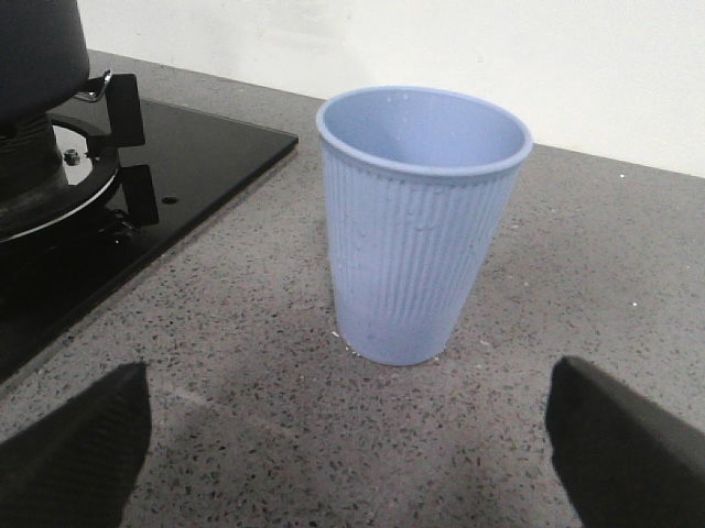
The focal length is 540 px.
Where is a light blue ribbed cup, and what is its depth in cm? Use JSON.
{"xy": [410, 147], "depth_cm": 23.3}
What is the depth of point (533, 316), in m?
0.284
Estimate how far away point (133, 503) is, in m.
0.188
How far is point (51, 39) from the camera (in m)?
0.286
